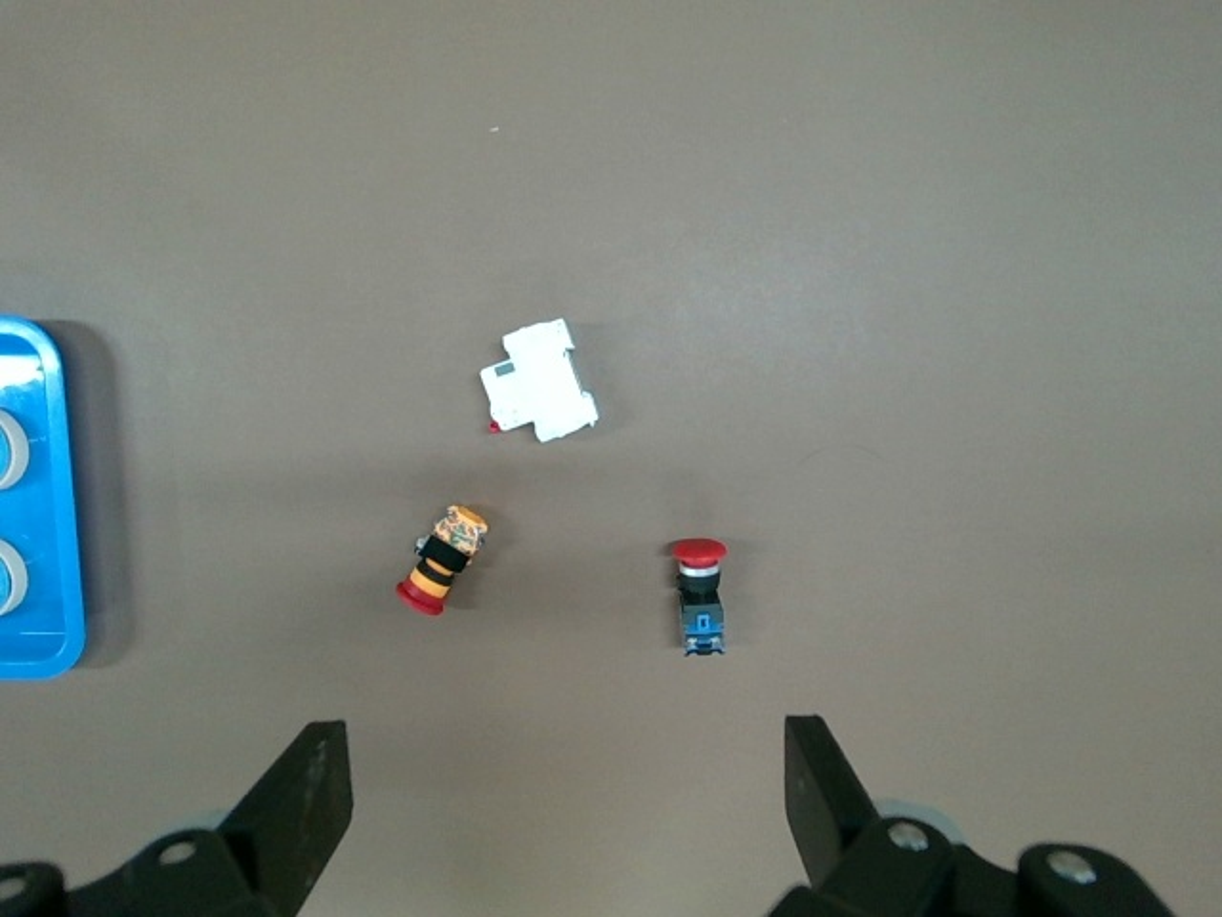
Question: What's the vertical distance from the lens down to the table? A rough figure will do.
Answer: 539 millimetres

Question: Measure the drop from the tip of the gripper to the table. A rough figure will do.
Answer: 384 millimetres

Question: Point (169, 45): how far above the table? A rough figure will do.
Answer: 0 millimetres

